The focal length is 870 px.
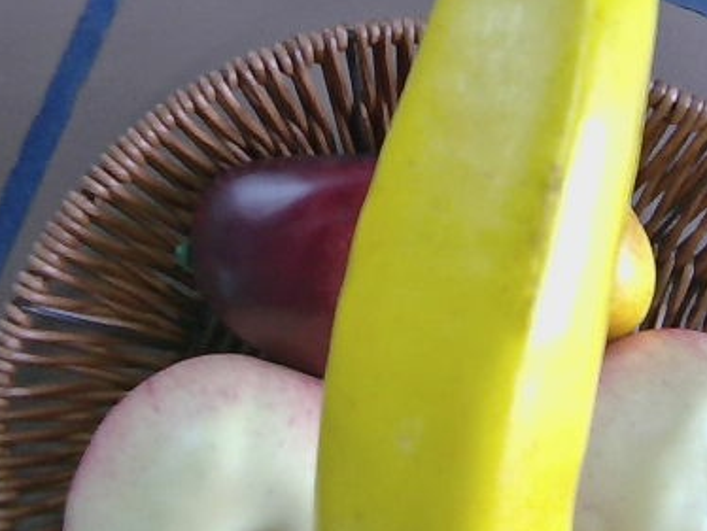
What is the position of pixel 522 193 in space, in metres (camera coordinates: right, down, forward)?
(0.021, -0.009, 0.108)

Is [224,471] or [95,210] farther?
[95,210]

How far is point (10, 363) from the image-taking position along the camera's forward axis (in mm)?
230

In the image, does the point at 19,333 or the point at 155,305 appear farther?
the point at 155,305

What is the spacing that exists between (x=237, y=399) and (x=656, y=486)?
0.095m

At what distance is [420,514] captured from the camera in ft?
0.360

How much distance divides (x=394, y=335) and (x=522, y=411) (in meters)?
0.019

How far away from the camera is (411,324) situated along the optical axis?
4.42 inches

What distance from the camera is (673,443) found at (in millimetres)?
198

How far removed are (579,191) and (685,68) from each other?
18.9 cm

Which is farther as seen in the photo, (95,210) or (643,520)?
(95,210)

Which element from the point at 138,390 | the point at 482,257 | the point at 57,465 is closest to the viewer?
the point at 482,257

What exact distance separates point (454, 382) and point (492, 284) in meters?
0.013

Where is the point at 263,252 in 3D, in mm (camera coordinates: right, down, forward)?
(-22, -3, 215)

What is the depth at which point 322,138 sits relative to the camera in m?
0.249

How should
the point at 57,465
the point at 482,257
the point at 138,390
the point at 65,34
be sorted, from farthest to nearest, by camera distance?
the point at 65,34, the point at 57,465, the point at 138,390, the point at 482,257

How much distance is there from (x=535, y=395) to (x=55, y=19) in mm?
221

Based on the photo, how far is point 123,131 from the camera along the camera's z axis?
27.2 centimetres

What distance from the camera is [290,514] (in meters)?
0.195

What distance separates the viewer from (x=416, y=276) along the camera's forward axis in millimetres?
113

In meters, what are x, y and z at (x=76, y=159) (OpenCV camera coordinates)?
(-0.086, -0.033, 0.272)

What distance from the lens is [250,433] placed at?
199 millimetres

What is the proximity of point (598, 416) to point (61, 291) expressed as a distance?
142mm
